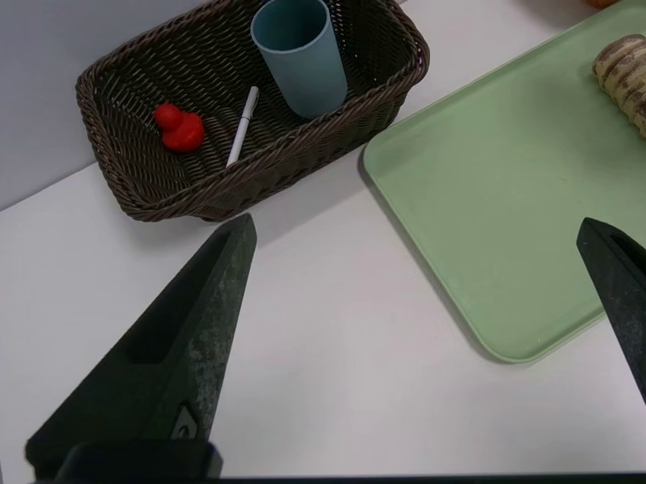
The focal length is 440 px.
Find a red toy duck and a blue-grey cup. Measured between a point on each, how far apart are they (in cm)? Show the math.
Red toy duck: pixel (182, 126), depth ~ 45.6 cm
Blue-grey cup: pixel (293, 25), depth ~ 41.8 cm
Offset in the image plane ~ 15.3 cm
Depth offset = 45.6 - 41.8 = 3.8 cm
Total distance = sqrt(offset in the image plane**2 + depth offset**2) = sqrt(15.3**2 + 3.8**2) = 15.8 cm
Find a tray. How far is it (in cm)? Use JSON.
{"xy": [523, 156], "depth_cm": 43.5}
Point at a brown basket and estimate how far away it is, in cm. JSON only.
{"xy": [190, 64], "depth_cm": 45.0}
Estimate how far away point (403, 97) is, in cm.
42.2
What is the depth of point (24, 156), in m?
0.465
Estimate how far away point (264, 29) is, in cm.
39.8
